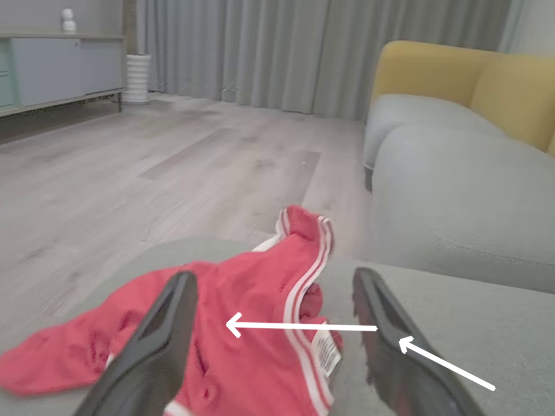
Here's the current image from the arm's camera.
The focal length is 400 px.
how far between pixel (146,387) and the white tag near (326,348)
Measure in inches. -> 8.9 inches
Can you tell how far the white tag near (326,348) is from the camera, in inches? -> 11.0 inches
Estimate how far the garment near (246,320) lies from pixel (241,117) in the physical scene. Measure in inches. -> 122.1 inches
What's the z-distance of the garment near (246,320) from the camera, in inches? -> 11.3 inches
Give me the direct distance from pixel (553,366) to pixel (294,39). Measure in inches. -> 144.5 inches
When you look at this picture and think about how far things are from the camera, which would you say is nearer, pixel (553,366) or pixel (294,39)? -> pixel (553,366)
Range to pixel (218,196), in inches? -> 64.5 inches
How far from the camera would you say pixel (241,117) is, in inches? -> 128.9 inches
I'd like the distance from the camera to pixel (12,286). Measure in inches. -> 37.1 inches
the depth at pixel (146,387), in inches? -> 2.8 inches
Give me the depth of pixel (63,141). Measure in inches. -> 84.1 inches
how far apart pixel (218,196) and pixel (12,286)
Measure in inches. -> 33.0 inches
